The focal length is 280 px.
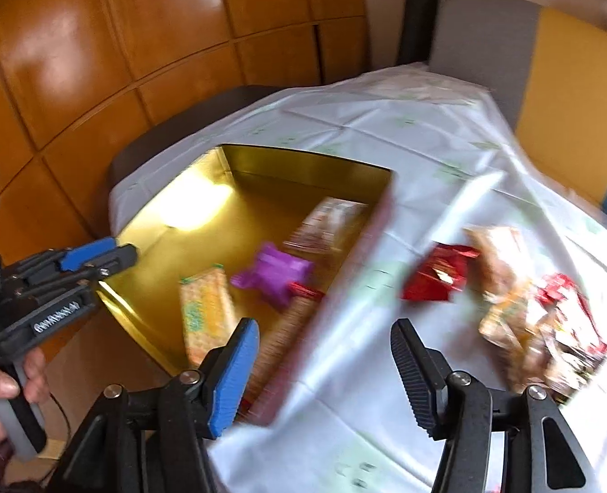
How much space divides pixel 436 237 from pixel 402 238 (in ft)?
0.122

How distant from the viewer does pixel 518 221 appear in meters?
0.259

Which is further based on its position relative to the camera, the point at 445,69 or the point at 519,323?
the point at 445,69

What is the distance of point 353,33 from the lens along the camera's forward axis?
104.3 centimetres

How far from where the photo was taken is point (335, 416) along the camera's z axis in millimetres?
179

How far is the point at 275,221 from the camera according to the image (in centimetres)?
32.3

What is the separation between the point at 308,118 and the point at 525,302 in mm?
482

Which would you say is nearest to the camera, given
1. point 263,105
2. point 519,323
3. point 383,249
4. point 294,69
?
point 519,323

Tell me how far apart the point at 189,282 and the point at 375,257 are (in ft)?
0.609

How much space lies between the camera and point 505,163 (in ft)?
1.056

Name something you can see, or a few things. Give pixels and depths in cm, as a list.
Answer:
- worktop [416, 152]: 37.3 cm

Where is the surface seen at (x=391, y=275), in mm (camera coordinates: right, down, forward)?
(83, 27, 251)

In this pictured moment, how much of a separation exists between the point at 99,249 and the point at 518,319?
361 millimetres

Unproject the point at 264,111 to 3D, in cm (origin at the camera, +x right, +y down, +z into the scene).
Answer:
(-9.2, -30.7, 57.5)

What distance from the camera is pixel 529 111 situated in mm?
554

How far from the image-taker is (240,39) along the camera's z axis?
2.547 ft

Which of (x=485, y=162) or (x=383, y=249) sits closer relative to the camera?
(x=383, y=249)

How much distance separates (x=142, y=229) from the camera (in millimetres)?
323
